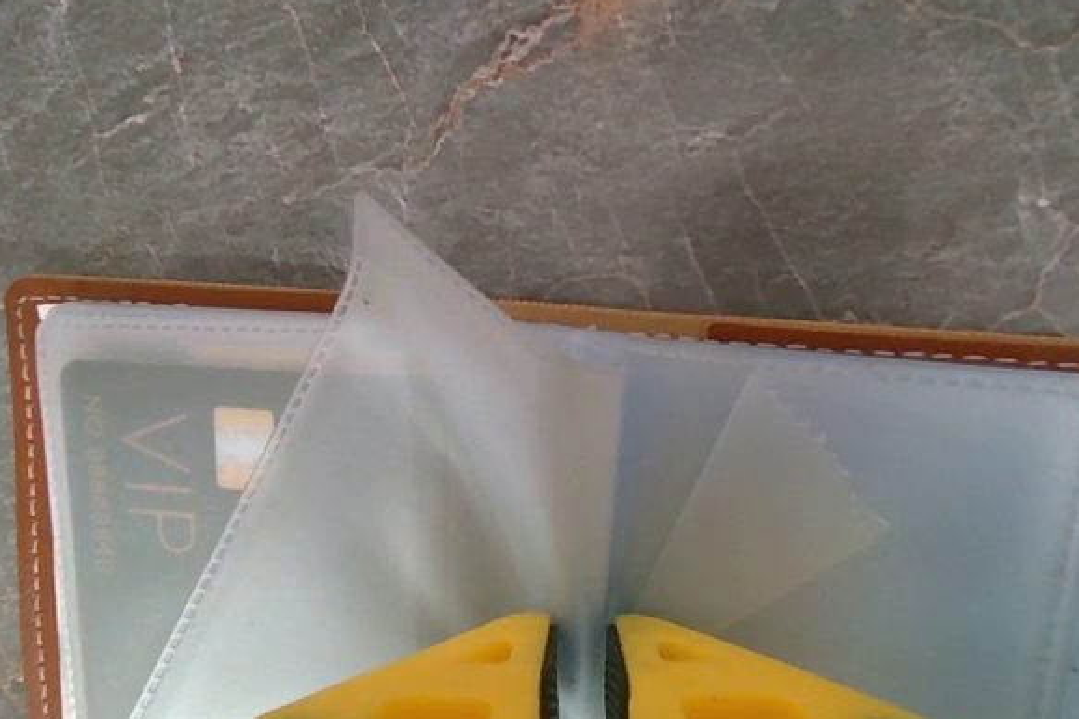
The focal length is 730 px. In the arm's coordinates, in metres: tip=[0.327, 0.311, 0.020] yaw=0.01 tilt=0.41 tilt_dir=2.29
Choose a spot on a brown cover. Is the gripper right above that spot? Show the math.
Brown cover: at (1016, 351)
Where the gripper would land: (589, 645)
Error right in the image ≈ 0.047 m
Error up in the image ≈ 0.039 m
Image right, in the arm's axes = (cos(yaw), sin(yaw)) = (cos(0.01), sin(0.01)) = (1.000, 0.010)
Image up, in the arm's axes = (-sin(yaw), cos(yaw)) = (-0.010, 1.000)
Move = error right × image right + error up × image up = 0.047 × (1.000, 0.010) + 0.039 × (-0.010, 1.000) = (0.047, 0.039) m
New position = tip + move = (0.327, 0.311) + (0.047, 0.039) = (0.374, 0.350) m
Length of the move = √(0.047² + 0.039²) = 0.061 m
Lined up (within 0.02 m)? 0.061 ≥ 0.02, so no
